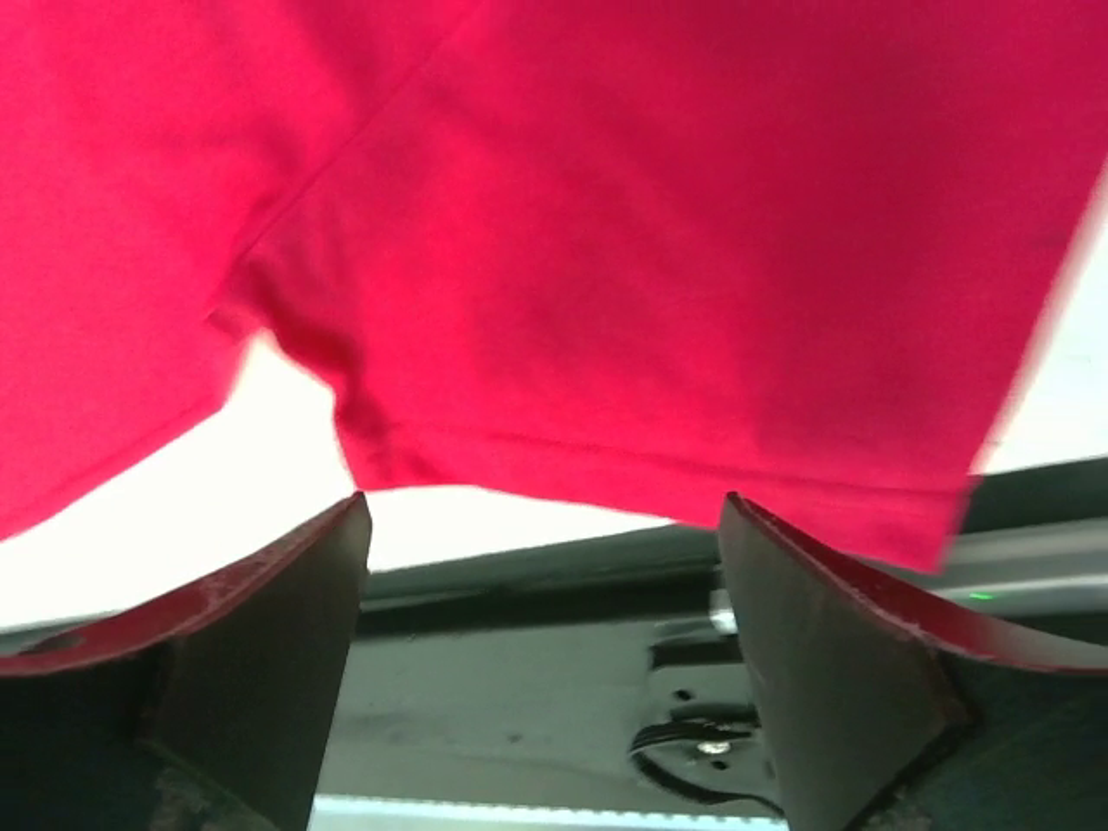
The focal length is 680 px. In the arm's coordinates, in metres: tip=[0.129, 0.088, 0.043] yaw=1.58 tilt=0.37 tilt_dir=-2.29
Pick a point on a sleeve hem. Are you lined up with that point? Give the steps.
Sleeve hem: at (866, 518)
Going straight down, the gripper lands at: (579, 424)
Gap right in the picture ≈ 0.075 m
Gap up in the picture ≈ -0.017 m
Picture right, in the arm's axes = (cos(yaw), sin(yaw)) = (cos(1.58), sin(1.58)) = (-0.009, 1.000)
Picture up, in the arm's axes = (-sin(yaw), cos(yaw)) = (-1.000, -0.009)
Move = gap right * picture right + gap up * picture up = 0.075 * (-0.009, 1.000) + (-0.017) * (-1.000, -0.009) = (0.016, 0.075) m
New position = tip + move = (0.129, 0.088) + (0.016, 0.075) = (0.145, 0.163) m
Distance to move = sqrt(0.016^2 + 0.075^2) = 0.077 m
Lined up (within 0.02 m)? 0.077 >= 0.02, so no
